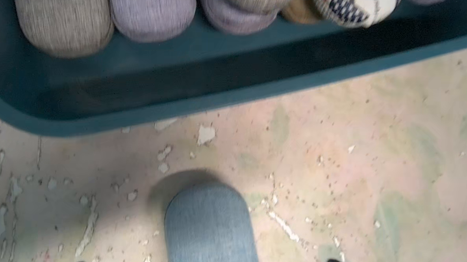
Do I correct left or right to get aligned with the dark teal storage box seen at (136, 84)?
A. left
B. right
A
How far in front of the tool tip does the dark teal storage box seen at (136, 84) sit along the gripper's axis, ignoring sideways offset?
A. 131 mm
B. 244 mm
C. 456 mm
A
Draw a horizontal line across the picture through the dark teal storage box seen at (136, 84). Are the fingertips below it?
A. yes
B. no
A
